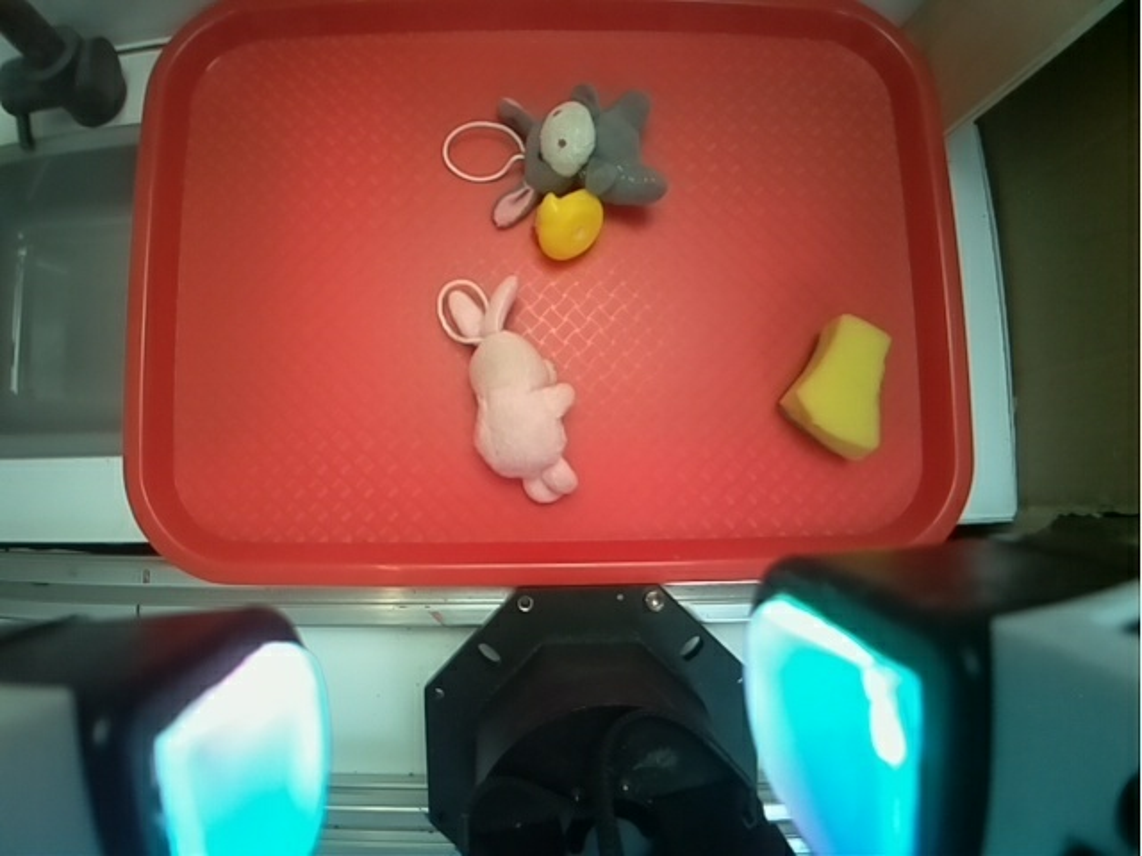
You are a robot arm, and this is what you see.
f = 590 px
[request] Regardless of distance from the camera, which is larger, the small yellow duck or the yellow sponge? Answer in JSON.
[reply] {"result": "yellow sponge"}
[request] Going by the image alone, is the yellow sponge on the right or the left of the pink bunny? Answer in JSON.
[reply] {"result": "right"}
[request] How should the red tray near [286, 357] be displaced, using the camera's left/right, up/down and forward/back directions, so that it sits where the pink bunny near [513, 396] is? In centimeters, please. Use signs: + is right and down and forward. Answer in JSON.
[reply] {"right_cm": 11.1, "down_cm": 2.1, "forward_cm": -2.9}
[request] To reach the grey plush animal, does the yellow sponge need to go left or right, judging by the image? Answer in JSON.
[reply] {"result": "left"}
